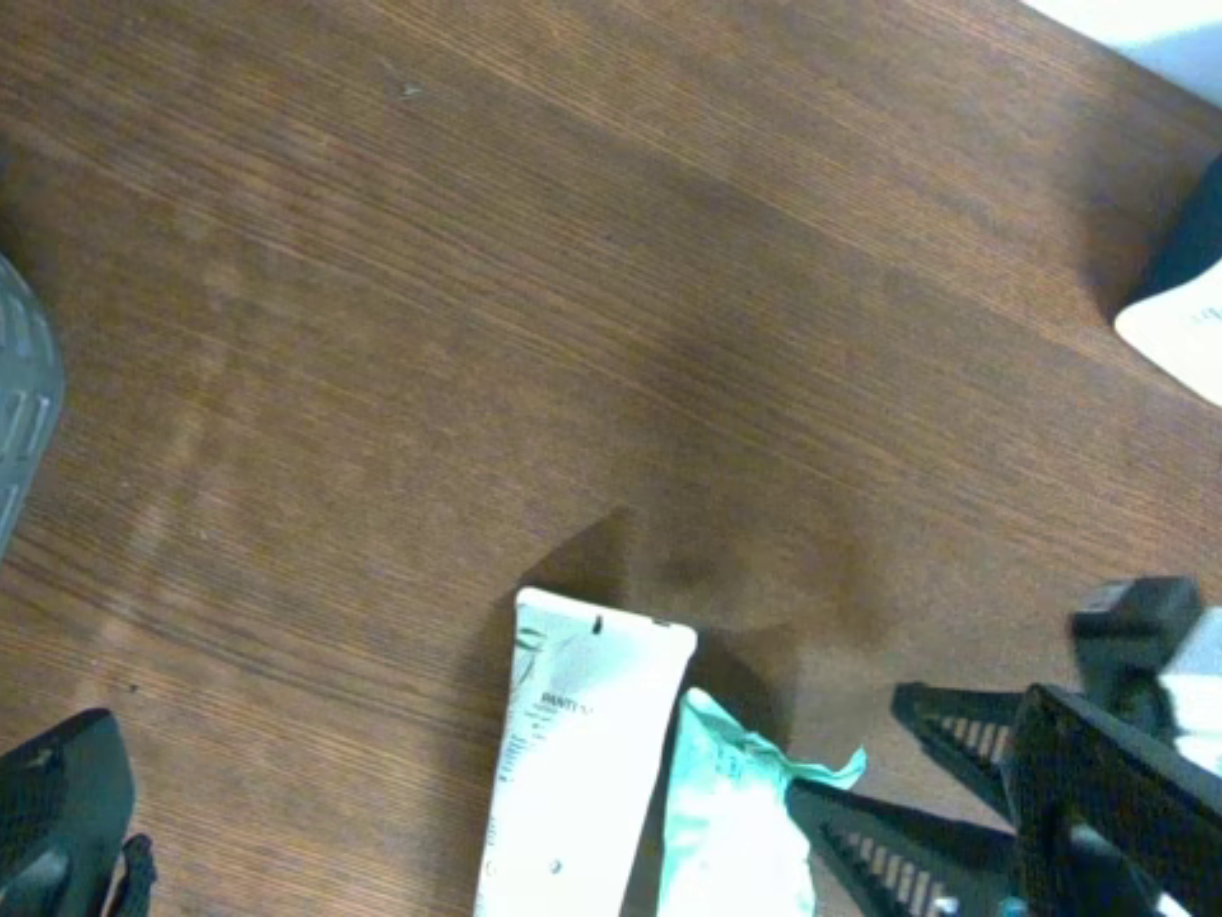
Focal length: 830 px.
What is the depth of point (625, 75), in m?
0.365
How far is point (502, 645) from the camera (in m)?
0.349
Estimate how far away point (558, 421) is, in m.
0.356
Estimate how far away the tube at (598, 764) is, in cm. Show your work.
Real span ~ 6.2 cm
Edges: (499, 751), (655, 773)
Span in the image = sqrt((655 - 499)**2 + (773 - 751)**2) = 158 px
Distance = focal length * real span / span in the image = 830 * 6.2 / 158 = 32.6 cm
